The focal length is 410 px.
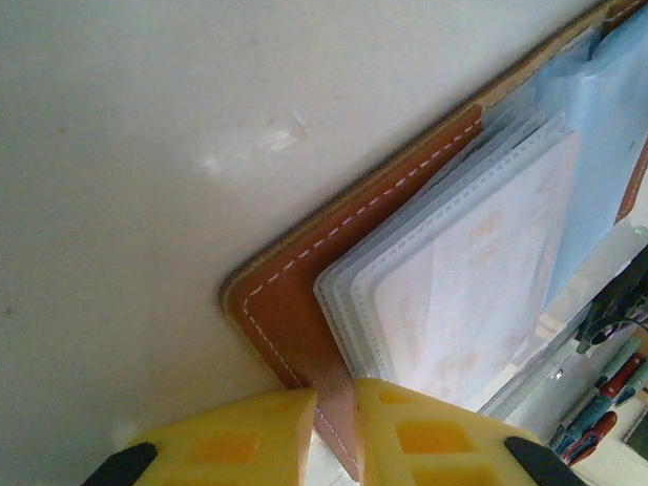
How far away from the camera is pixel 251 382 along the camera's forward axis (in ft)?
0.260

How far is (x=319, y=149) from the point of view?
2.43 inches

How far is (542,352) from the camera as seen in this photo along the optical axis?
266 mm

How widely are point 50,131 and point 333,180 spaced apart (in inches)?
1.54

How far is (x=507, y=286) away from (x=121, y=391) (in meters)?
0.091

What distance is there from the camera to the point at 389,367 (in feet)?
0.290

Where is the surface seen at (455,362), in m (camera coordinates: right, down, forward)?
(0.036, 0.033, 0.112)

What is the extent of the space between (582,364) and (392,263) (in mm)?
455

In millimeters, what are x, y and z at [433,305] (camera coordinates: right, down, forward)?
(22, 13, 85)

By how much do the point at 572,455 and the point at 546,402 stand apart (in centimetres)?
25.7

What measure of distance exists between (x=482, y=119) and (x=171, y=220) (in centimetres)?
6.1

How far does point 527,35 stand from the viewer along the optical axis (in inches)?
3.22

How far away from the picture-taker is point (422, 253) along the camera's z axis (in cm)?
7.2

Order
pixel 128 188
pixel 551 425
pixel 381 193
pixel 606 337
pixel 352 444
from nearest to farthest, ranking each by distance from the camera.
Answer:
pixel 128 188 < pixel 381 193 < pixel 352 444 < pixel 606 337 < pixel 551 425

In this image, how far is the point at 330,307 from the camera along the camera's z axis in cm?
7.1

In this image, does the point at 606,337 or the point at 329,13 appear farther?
the point at 606,337

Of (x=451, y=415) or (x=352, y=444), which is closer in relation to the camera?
(x=451, y=415)

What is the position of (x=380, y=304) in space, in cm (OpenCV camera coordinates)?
(1.0, 1.1, 7.2)

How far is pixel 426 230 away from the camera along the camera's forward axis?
71 mm

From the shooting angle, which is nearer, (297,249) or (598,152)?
(297,249)

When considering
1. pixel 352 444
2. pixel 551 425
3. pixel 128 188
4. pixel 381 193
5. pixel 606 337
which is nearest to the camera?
pixel 128 188

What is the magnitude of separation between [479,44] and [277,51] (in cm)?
4.3

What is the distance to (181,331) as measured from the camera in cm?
6.2
